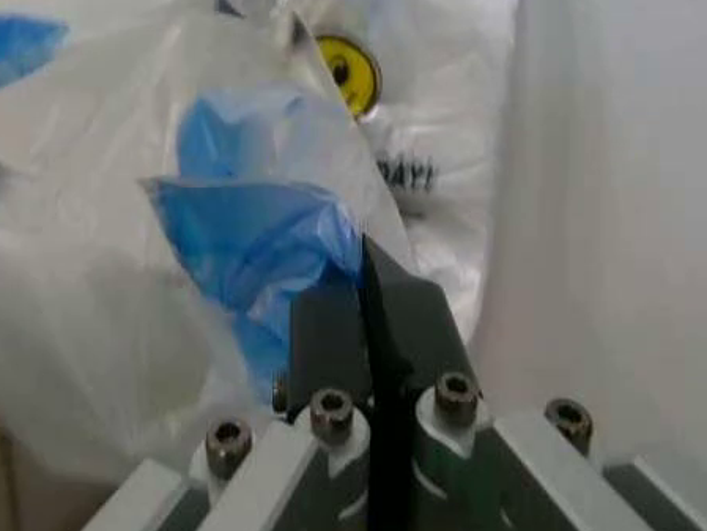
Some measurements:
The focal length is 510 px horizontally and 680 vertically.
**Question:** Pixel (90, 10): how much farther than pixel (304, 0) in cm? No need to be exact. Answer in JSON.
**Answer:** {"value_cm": 11}

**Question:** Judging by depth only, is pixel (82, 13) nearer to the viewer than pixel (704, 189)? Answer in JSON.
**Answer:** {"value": false}

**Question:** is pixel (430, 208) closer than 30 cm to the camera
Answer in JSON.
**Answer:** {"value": false}

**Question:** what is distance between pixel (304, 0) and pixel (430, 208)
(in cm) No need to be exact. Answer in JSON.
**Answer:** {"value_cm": 18}

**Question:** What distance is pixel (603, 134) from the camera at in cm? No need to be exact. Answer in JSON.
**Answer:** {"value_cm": 43}

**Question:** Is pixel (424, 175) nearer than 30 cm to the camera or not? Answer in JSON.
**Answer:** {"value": false}

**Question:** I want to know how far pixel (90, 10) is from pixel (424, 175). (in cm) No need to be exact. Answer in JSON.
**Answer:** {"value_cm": 43}

